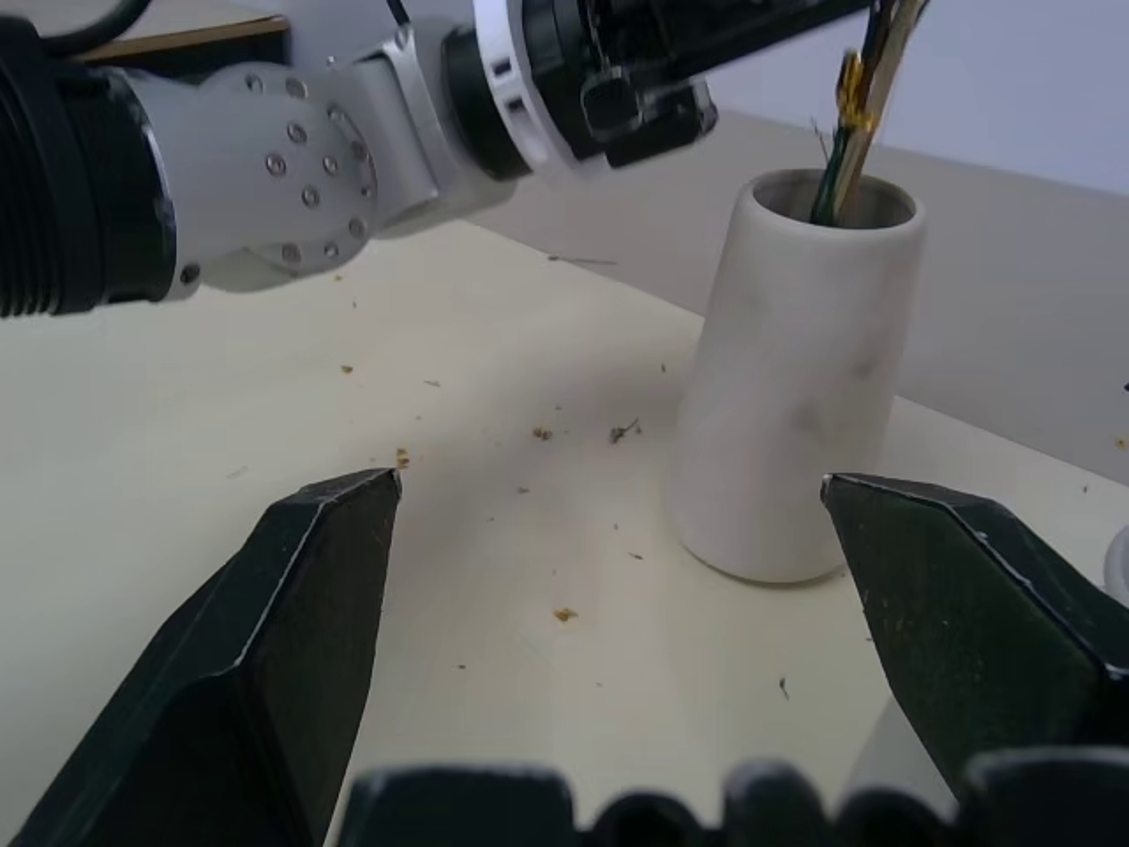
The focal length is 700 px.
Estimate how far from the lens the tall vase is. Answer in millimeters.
220
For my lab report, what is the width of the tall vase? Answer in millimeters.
67
